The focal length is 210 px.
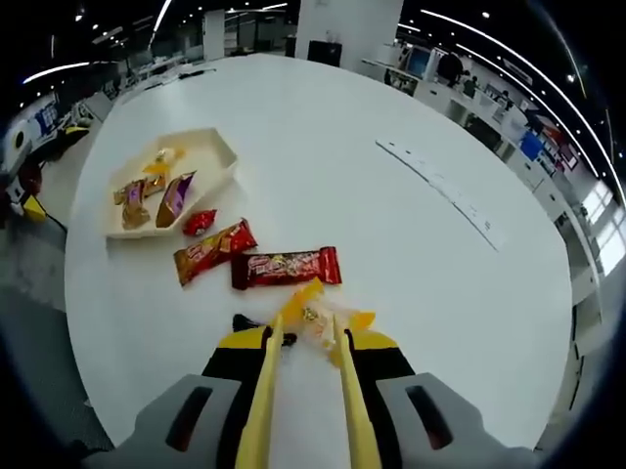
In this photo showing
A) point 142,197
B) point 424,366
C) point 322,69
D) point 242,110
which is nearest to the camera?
point 424,366

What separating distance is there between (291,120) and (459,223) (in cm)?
34.8

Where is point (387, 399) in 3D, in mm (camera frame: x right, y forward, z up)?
(24, 45, -48)

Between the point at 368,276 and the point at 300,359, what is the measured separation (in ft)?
0.326

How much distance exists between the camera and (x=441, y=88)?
1340 millimetres

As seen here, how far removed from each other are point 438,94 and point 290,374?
7.623 ft

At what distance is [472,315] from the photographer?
0.566 feet

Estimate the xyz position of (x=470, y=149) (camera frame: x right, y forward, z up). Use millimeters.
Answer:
(496, 444, 273)

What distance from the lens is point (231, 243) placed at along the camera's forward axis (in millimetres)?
182

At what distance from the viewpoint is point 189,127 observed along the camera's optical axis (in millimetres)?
329

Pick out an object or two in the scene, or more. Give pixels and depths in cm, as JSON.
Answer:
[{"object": "round white table", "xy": [411, 264], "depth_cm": 20.4}, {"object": "long dark-red wrapped bar", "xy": [286, 267], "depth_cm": 17.5}, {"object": "small red wrapped sweet", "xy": [200, 223], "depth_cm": 18.8}, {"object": "cream hexagonal tray", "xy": [220, 149], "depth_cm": 25.1}, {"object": "orange-red wrapped bar", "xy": [210, 251], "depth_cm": 17.5}]

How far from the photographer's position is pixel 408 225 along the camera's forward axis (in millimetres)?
234

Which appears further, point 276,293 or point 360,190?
point 360,190

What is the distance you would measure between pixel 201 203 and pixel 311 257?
0.131 metres

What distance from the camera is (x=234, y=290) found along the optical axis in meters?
0.171

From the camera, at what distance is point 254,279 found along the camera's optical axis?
16.7 cm

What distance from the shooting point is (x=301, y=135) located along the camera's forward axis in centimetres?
32.4

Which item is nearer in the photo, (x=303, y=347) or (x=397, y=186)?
(x=303, y=347)
